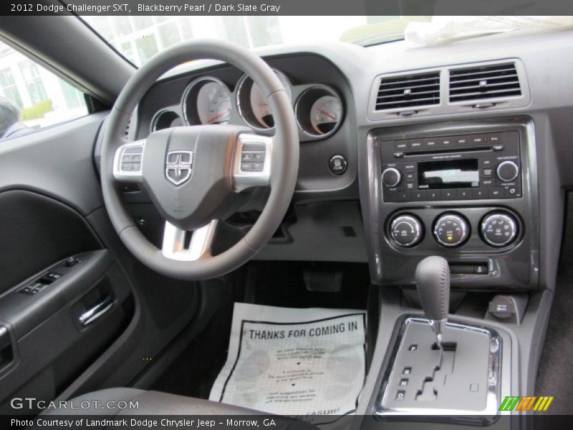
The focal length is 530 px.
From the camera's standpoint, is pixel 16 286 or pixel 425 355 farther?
pixel 16 286

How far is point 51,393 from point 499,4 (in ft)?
4.42

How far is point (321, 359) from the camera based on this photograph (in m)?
1.50

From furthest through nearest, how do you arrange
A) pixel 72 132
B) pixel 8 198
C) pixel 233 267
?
pixel 72 132
pixel 8 198
pixel 233 267

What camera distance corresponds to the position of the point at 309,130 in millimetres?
1287

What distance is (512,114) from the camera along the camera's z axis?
101cm

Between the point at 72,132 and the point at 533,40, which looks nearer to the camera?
the point at 533,40

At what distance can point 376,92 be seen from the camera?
1.13m

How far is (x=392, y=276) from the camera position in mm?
1184

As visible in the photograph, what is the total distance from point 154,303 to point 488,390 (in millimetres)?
952

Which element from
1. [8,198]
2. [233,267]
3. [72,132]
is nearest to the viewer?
[233,267]

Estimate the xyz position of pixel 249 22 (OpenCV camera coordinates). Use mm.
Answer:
(-97, -507, 1391)

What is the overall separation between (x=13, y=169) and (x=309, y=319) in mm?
912

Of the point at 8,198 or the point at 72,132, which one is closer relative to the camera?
the point at 8,198

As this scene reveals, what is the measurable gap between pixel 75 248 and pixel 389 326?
0.82 metres

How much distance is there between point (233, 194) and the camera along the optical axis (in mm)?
1009

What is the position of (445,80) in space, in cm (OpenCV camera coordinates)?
(32, -27, 107)

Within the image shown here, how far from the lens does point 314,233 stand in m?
1.43

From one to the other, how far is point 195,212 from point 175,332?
739mm

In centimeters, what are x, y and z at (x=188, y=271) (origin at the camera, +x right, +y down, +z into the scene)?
(-18, 11, 98)

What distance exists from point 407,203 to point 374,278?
20 centimetres

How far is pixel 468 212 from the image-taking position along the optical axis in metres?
1.08

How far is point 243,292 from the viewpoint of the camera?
1.79 m
